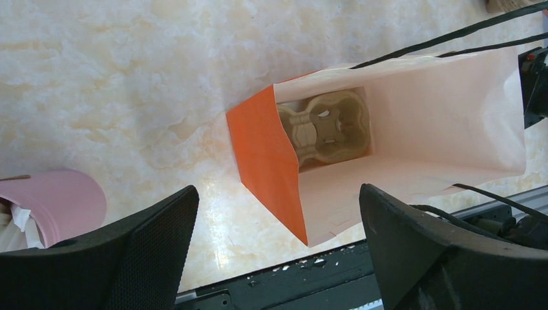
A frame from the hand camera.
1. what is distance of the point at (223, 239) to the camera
~43.6 centimeters
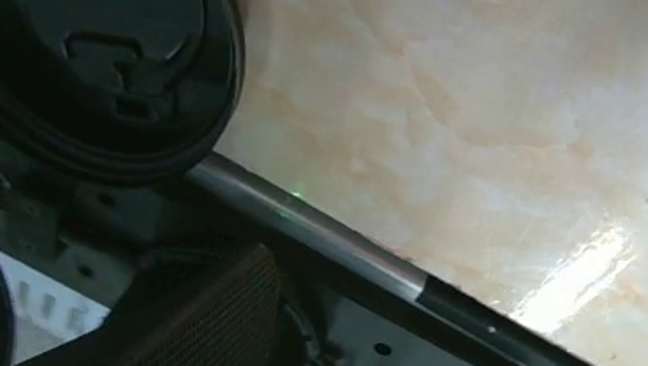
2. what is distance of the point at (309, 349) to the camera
~26.8 centimeters
